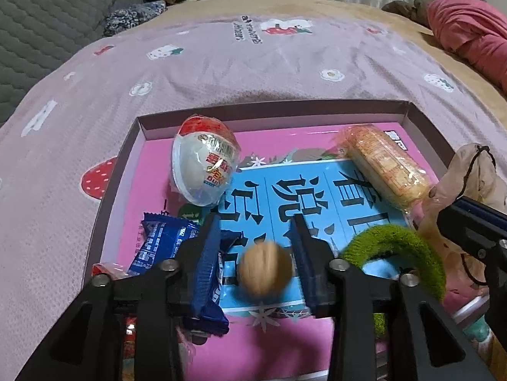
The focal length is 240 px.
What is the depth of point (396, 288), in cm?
6.3
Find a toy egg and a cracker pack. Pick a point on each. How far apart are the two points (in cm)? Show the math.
Toy egg: pixel (205, 164), depth ≈ 15.4 cm
Cracker pack: pixel (387, 164), depth ≈ 16.8 cm
Gap across the image ≈ 13.9 cm
Depth gap = 16.8 − 15.4 = 1.4 cm
Total distance = √(gap across the image² + depth gap²) = √(13.9² + 1.4²) = 14.0 cm
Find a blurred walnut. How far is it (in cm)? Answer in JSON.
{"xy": [266, 268], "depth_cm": 11.7}
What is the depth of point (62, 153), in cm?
21.6
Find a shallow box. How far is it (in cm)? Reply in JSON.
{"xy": [272, 114], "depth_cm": 23.4}
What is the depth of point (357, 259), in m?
0.124
